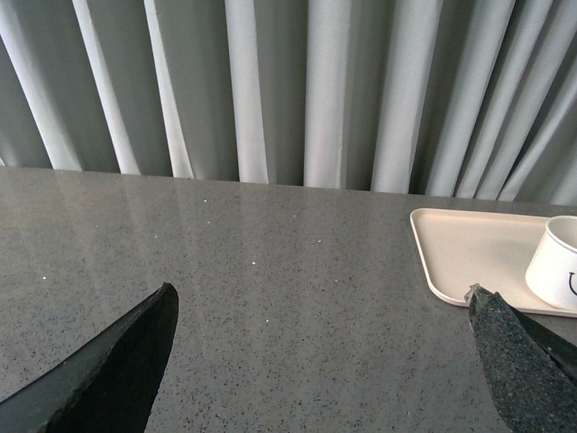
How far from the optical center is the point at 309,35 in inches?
21.75

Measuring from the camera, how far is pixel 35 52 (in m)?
0.614

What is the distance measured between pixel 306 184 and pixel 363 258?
250 millimetres

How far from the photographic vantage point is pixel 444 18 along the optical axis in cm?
52.5

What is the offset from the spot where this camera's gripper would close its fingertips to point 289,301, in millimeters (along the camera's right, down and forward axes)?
(-7, 74, 331)

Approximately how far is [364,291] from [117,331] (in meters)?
0.400

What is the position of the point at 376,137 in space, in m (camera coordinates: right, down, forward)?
(0.165, -0.158, 0.671)

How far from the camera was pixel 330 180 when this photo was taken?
691 mm

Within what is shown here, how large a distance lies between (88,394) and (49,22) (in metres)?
0.756

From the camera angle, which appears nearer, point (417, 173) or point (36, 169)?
point (417, 173)

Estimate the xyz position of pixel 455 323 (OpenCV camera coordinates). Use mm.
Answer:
(190, 115, 405)

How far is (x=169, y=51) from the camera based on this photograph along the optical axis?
0.565 metres

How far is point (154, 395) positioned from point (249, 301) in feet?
1.145

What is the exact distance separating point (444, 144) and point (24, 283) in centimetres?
67.4

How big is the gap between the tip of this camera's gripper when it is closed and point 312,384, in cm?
27.3

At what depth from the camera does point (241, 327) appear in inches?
15.66

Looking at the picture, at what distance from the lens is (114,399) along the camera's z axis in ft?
0.232

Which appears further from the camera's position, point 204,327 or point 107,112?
point 107,112

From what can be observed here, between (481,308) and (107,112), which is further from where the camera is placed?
(107,112)

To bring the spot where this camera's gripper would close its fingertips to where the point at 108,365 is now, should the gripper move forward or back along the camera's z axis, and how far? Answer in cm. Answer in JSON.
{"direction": "back", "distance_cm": 3.4}

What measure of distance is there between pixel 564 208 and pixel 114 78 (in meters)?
0.828

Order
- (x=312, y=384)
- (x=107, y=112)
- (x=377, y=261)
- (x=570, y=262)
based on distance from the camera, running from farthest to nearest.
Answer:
(x=107, y=112), (x=377, y=261), (x=570, y=262), (x=312, y=384)

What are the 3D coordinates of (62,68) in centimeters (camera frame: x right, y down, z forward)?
(-41.2, -28.2, 65.2)

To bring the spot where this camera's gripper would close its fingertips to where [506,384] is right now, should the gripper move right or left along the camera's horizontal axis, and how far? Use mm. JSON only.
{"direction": "right", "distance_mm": 42}

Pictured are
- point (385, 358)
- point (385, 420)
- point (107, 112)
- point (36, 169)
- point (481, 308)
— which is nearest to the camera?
point (481, 308)

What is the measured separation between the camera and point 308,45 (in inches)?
22.15

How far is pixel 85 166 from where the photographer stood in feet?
2.487
